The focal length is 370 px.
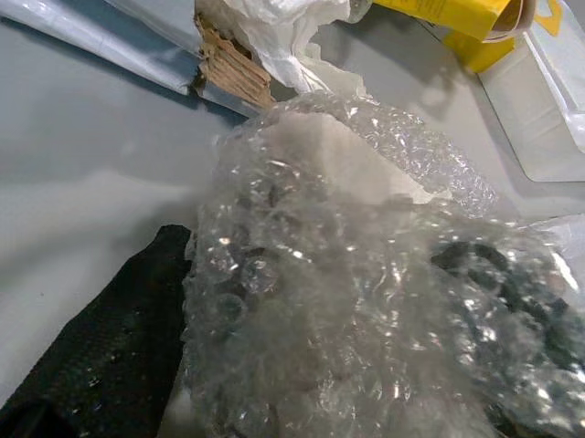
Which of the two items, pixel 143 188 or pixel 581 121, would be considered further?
pixel 581 121

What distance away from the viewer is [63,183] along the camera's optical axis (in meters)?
0.098

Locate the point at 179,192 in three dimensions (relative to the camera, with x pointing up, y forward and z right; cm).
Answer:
(0.6, 11.2, -3.3)

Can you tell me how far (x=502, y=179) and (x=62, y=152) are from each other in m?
0.205

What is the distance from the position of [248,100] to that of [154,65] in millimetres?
30

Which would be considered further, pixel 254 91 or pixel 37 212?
pixel 254 91

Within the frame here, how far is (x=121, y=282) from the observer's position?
0.229 ft

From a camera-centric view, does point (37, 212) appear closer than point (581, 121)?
Yes

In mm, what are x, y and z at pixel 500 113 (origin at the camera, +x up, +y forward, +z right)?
(59, 220, 125)

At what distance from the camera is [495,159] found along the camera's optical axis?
8.20 inches

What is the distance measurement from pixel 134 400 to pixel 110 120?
3.22 inches

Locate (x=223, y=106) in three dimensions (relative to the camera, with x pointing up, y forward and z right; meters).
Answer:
(0.038, 0.132, -0.024)

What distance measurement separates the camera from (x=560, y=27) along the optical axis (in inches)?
9.31

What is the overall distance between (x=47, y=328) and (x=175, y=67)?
0.254 ft

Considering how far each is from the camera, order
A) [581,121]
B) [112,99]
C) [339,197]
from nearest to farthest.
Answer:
[339,197] → [112,99] → [581,121]

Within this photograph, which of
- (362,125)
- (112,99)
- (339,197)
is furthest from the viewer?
(112,99)

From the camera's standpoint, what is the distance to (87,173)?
0.102m

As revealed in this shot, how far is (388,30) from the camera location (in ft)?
0.688

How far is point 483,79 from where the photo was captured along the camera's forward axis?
0.755 feet

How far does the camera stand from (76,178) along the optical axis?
3.93 inches

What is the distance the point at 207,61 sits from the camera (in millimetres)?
107

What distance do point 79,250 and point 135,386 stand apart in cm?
4.6

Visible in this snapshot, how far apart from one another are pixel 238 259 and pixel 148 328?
0.019 meters
